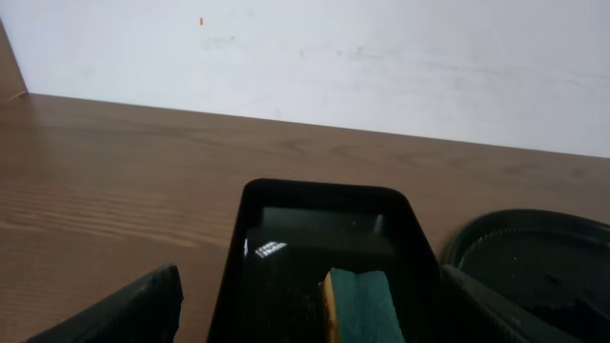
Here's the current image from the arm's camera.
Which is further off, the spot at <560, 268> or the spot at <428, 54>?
the spot at <428, 54>
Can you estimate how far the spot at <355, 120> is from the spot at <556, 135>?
Looks like 15.4 inches.
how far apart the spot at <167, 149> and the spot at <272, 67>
Around 8.8 inches, point to point.
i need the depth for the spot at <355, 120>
I'd say 23.2 inches.
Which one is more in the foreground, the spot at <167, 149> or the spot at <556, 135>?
The closer one is the spot at <167, 149>.
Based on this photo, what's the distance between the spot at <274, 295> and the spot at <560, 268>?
roughly 12.3 inches
